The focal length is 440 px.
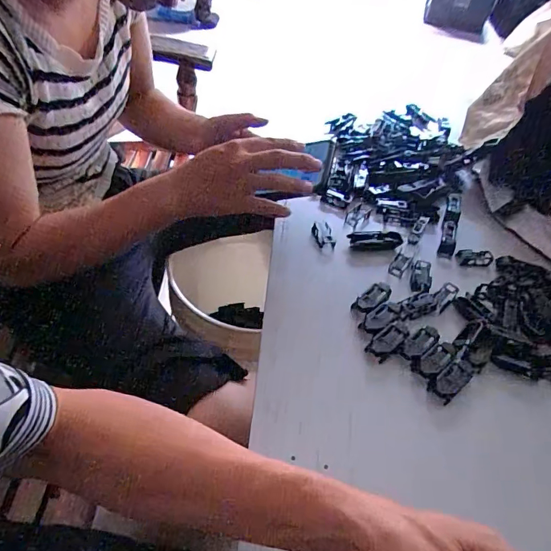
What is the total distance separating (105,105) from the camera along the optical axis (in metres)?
0.532

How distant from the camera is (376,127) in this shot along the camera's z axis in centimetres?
72.3

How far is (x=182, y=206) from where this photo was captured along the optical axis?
48.3 cm

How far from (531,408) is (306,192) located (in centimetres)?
30.5

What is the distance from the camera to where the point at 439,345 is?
1.435 ft

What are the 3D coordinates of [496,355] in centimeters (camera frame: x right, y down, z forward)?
(22.0, 7.9, 43.8)

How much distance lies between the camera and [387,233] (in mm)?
546

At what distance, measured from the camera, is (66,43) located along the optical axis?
17.68 inches

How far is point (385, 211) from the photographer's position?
59.2 centimetres

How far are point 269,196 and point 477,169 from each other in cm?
36.9

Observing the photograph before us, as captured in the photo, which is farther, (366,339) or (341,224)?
(341,224)

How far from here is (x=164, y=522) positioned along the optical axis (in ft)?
0.961

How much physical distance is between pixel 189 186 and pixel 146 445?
0.901ft

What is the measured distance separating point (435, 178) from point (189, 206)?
363 mm

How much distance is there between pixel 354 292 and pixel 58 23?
411mm

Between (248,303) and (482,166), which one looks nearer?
(482,166)

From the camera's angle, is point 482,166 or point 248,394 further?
point 482,166

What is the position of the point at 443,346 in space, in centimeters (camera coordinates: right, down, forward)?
(16.7, 7.0, 43.7)

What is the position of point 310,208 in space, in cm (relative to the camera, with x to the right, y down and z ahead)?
(4.8, -9.1, 59.3)

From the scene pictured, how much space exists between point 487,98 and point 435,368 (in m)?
0.555

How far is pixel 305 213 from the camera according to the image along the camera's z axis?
57.5 cm

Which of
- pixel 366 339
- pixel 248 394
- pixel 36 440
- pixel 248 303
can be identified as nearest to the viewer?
pixel 36 440

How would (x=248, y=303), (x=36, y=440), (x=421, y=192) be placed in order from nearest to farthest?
(x=36, y=440), (x=421, y=192), (x=248, y=303)
